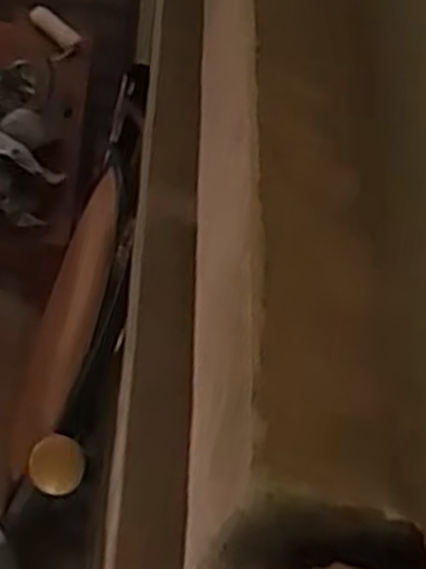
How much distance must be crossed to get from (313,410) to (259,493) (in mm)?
20

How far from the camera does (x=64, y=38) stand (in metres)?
1.442

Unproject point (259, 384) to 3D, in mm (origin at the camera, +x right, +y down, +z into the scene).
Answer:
(10, 21, 193)

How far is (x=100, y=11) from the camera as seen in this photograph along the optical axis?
5.817 ft

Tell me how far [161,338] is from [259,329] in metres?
0.354

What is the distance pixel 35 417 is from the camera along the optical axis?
1.097 m

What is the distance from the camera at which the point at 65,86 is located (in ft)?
4.738

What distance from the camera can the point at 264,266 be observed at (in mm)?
207

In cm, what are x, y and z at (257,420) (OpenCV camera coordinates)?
(0.9, 2.7, 18.9)

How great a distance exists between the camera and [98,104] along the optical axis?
6.278 ft

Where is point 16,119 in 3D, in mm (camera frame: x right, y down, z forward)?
(-290, -243, 1279)

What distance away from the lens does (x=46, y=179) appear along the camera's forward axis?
129.5 cm

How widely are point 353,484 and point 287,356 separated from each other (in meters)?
0.029

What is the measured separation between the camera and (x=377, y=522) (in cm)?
18.5

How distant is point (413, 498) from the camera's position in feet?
0.605
